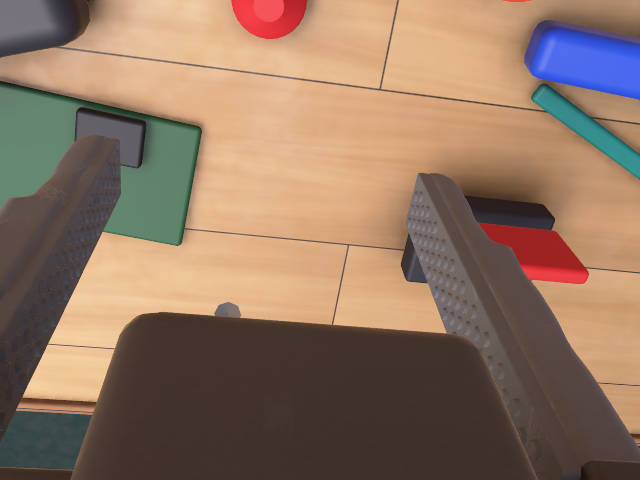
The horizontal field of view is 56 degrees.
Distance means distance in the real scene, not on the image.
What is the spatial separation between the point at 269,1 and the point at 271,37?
1.28 inches

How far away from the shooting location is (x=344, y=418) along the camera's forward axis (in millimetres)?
42

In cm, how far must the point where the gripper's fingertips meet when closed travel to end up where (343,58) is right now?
30.5

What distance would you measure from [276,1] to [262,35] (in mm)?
32

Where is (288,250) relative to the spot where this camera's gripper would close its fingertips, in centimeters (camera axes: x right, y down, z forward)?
(-1.4, 2.5, 36.2)

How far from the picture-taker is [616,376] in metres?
0.634

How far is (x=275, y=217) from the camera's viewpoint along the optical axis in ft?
1.677

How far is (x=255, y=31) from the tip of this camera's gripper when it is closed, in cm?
28.0

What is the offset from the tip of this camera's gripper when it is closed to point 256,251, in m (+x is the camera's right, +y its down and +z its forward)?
(-0.042, 0.026, 0.360)

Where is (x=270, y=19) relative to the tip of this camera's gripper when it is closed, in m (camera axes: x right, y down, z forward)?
(-0.019, -0.130, 0.229)

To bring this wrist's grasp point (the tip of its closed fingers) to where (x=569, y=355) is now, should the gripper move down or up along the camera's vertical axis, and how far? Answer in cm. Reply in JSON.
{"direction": "down", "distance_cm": 3.6}

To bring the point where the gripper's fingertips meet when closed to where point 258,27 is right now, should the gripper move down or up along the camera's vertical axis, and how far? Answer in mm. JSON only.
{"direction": "up", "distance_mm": 129}

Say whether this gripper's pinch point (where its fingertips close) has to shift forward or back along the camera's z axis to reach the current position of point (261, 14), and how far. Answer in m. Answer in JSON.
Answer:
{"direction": "forward", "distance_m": 0.227}

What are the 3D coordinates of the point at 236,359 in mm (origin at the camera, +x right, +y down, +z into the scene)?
(-6, 9, 46)

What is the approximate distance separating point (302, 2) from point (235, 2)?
45mm

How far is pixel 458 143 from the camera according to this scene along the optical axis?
48.7 centimetres

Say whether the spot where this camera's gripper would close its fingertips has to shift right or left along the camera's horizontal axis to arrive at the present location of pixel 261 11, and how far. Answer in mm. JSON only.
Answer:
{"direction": "left", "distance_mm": 25}

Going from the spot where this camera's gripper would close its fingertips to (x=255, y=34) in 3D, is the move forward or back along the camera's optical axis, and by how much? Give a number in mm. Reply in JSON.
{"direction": "forward", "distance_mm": 251}

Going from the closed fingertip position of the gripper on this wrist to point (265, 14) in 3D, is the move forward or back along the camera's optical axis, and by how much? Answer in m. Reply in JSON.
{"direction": "forward", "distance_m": 0.227}

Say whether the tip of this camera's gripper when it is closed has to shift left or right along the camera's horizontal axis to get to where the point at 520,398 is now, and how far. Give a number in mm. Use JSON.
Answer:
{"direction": "right", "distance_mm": 46}
